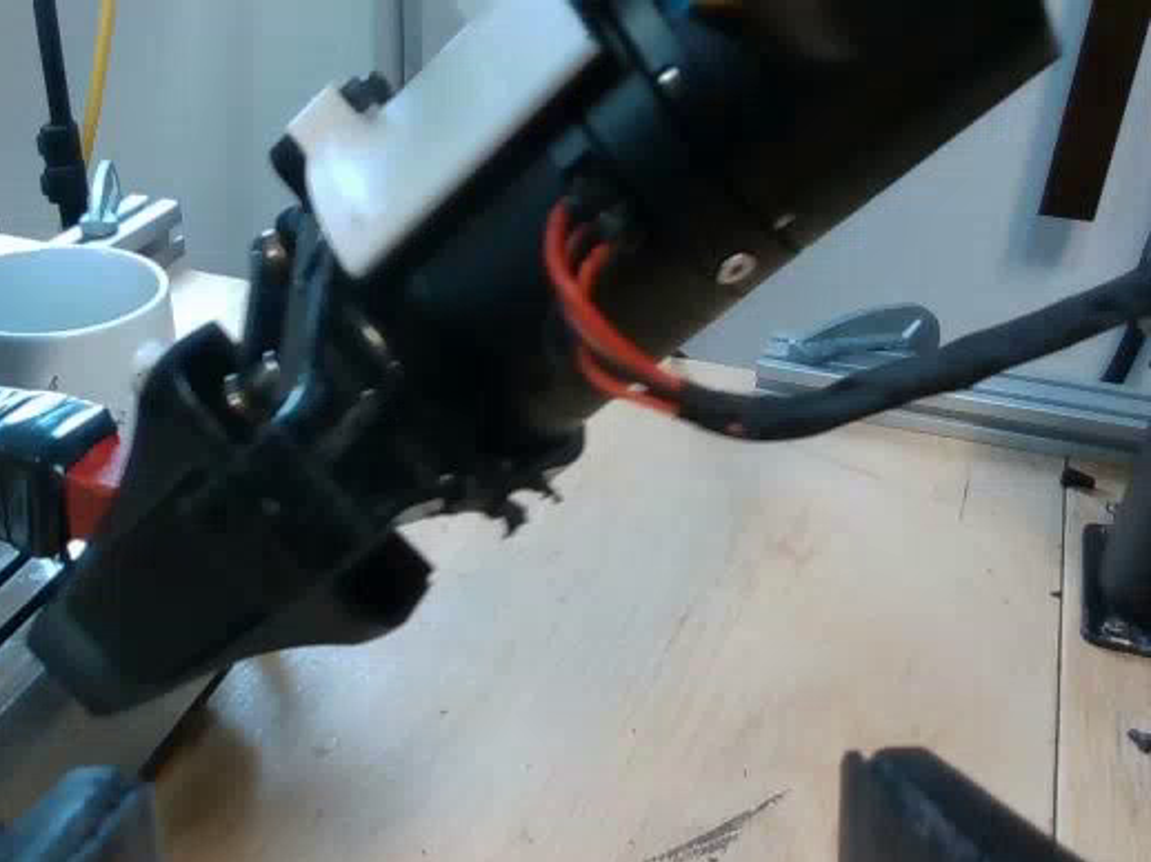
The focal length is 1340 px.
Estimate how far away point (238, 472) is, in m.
0.226
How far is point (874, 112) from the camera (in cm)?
18.7
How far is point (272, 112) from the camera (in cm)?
122.7
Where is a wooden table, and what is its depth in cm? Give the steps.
Position in the image: (663, 667)
Edge pixels: (196, 736), (1052, 736)
Apparent size = 1052 - 196 = 856 px
Real size ≈ 27.0 cm
Depth = focal length * real size / apparent size = 1340 * 27.0 / 856 = 42.3 cm
